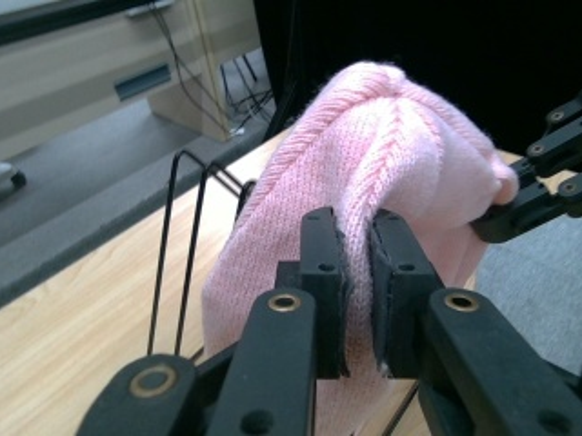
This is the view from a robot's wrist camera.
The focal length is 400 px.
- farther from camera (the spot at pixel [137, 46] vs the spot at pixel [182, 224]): the spot at pixel [137, 46]
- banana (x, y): not in frame
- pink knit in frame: yes
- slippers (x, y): not in this picture
